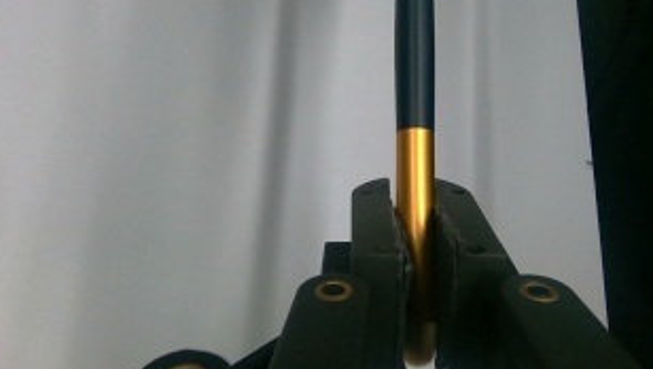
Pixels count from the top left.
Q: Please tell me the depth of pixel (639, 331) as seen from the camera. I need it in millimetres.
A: 251 millimetres
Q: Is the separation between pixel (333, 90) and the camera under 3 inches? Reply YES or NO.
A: NO
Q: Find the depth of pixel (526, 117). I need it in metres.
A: 0.202 metres
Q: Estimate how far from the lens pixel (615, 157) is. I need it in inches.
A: 10.4 inches
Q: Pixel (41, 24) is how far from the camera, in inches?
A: 8.5 inches
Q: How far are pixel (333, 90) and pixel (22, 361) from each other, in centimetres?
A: 16.2 centimetres
